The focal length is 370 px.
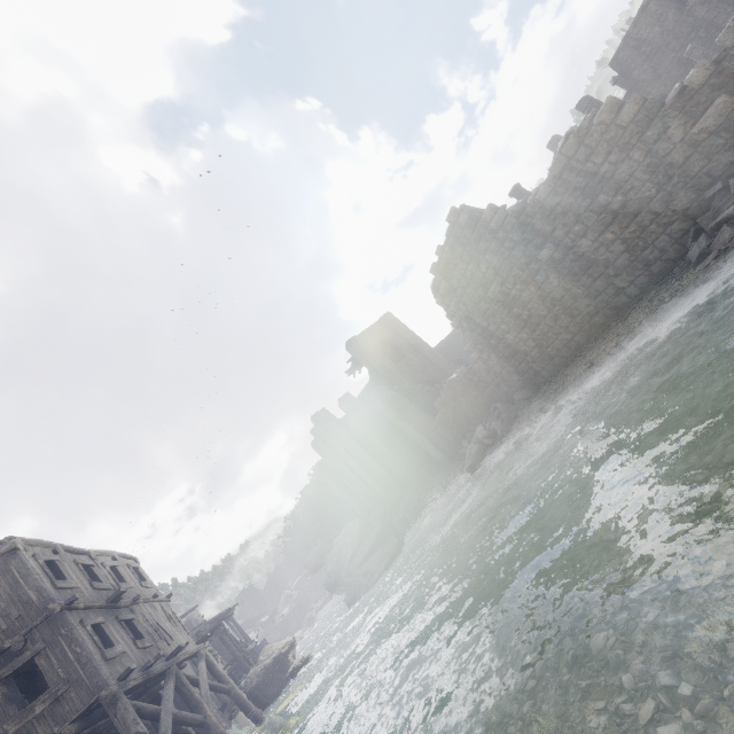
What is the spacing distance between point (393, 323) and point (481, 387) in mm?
18901

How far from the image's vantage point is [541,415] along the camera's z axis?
44.5 ft

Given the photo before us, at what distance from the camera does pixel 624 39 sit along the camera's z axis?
28.8 meters

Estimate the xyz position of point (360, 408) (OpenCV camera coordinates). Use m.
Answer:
(-0.54, 3.59, 31.52)

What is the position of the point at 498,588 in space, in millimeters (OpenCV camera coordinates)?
(2642, 4464, 7383)

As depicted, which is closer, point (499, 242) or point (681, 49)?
point (499, 242)

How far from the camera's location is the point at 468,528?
13070 millimetres

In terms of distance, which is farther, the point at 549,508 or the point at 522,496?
the point at 522,496

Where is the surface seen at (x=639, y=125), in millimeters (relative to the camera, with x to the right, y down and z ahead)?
(7016, -6218, 9453)

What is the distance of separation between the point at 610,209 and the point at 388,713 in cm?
1393

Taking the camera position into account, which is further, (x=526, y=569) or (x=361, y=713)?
(x=361, y=713)

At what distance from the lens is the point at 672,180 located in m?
9.62

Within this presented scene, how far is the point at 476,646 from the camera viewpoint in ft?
21.1

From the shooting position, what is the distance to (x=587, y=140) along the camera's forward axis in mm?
10406

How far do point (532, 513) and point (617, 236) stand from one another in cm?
860

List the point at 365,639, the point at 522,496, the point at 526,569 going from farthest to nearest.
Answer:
the point at 365,639 → the point at 522,496 → the point at 526,569

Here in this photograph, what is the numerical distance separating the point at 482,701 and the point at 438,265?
14808 mm

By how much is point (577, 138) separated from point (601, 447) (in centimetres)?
891

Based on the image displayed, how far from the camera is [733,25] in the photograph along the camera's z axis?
7.55 meters

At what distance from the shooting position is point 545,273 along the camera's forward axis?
43.7 ft

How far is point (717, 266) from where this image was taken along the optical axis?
8.38 metres

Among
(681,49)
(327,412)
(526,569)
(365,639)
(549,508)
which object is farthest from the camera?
(327,412)

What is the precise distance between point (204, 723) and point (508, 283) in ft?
64.6
